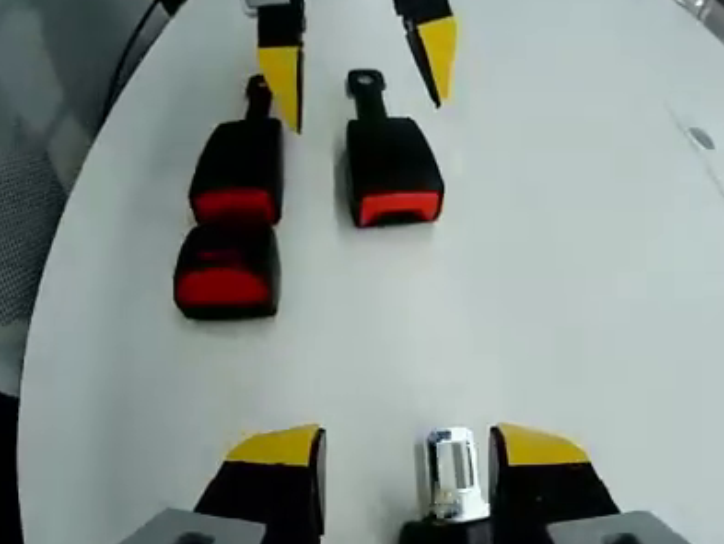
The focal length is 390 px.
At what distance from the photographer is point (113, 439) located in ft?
0.51

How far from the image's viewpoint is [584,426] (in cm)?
16.9

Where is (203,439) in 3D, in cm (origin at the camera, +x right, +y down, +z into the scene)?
(-7.5, 7.8, 16.1)

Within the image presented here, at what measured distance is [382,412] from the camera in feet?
0.57

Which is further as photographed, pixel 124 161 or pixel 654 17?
pixel 654 17

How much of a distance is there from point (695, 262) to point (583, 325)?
145 mm

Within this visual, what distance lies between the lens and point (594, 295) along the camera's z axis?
8.16 inches

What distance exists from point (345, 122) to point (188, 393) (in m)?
0.20

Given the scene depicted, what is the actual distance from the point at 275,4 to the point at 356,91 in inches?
4.85

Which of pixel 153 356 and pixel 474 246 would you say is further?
pixel 474 246

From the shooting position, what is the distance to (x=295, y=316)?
0.637 feet

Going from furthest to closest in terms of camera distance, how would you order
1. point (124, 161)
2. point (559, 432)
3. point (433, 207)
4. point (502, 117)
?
point (502, 117) > point (124, 161) > point (433, 207) > point (559, 432)

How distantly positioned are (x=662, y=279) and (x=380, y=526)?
240 mm

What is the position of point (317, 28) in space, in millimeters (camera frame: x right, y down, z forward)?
(-49, -248, 344)

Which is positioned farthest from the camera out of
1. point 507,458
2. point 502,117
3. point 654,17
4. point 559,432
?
point 654,17

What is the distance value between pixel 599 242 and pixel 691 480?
0.17 metres

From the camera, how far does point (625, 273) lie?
0.712 feet

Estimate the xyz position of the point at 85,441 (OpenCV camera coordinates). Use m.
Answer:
(-0.145, 0.088, 0.152)

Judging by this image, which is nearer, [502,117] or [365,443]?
[365,443]

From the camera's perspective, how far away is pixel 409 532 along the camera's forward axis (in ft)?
0.44

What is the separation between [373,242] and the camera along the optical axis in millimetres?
218

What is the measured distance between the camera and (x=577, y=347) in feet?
0.63

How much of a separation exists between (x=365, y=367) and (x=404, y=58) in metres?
0.28
